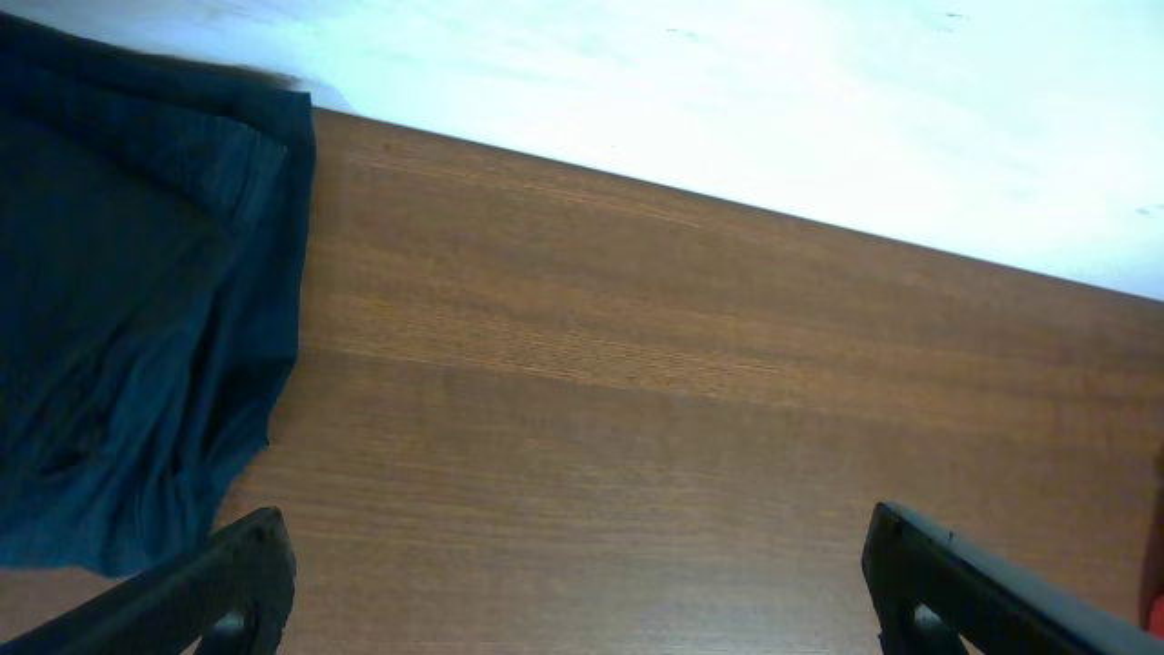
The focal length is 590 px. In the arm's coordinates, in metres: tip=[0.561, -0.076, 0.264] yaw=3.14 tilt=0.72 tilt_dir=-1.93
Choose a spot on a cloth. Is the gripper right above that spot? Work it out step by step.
Cloth: pixel (159, 148)
Spot straight below the gripper: (447, 477)
Gap right in the picture ~ -0.154 m
Gap up in the picture ~ 0.162 m
Picture right, in the arm's axes = (cos(yaw), sin(yaw)) = (cos(3.14), sin(3.14)) = (-1.000, 0.002)
Picture up, in the arm's axes = (-sin(yaw), cos(yaw)) = (-0.002, -1.000)
Move = gap right * picture right + gap up * picture up = -0.154 * (-1.000, 0.002) + 0.162 * (-0.002, -1.000) = (0.154, -0.162) m
Target = tip + move = (0.561, -0.076) + (0.154, -0.162) = (0.715, -0.238) m
Distance to move = sqrt(0.154**2 + (-0.162)**2) = 0.224 m
Lined up (within 0.02 m)? 0.224 >= 0.02, so no
